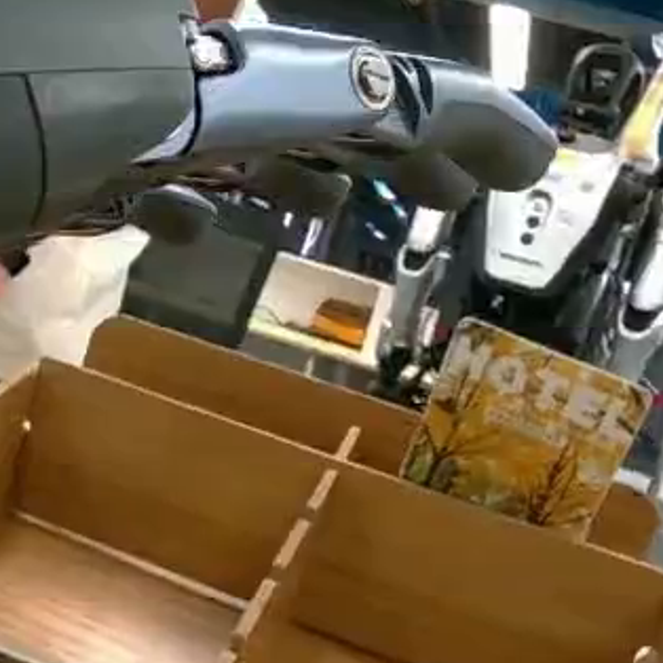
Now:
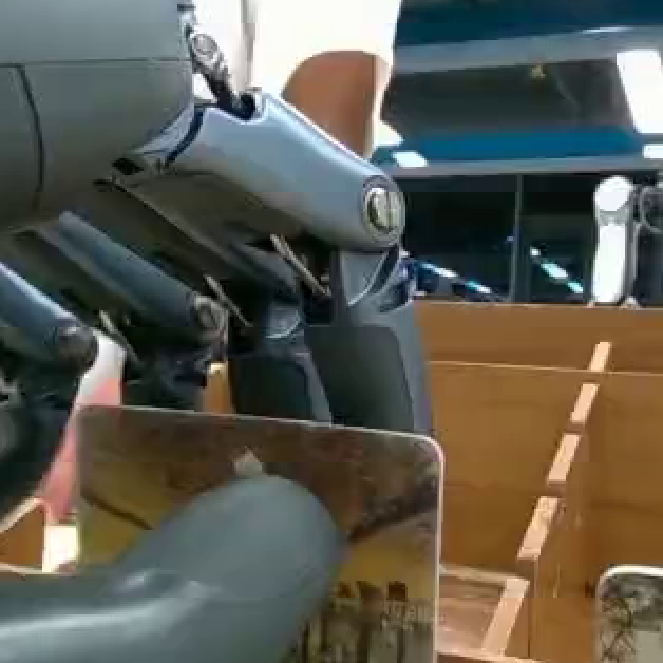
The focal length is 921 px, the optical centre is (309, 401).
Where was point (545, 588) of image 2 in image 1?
[251, 650]
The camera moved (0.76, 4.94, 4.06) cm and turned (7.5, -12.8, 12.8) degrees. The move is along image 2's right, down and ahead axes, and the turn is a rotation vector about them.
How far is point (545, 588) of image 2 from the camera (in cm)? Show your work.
Same point in image 1: (251, 650)
Lens distortion: small
Without the rotation = (251, 650) rotated by (-7.5, 12.8, -12.8) degrees = (534, 774)
Shift in y = 774 - 588 = 186 px
Pixels from centre = 774 - 401 = 373 px
Depth = (focal length * move down - pixels from centre * move ahead) / shift = (921 * 4.94 - 373 * 4.06) / 186 = (4549.74 - 1514.38) / 186 = 3035.36 / 186 = 16.3 cm
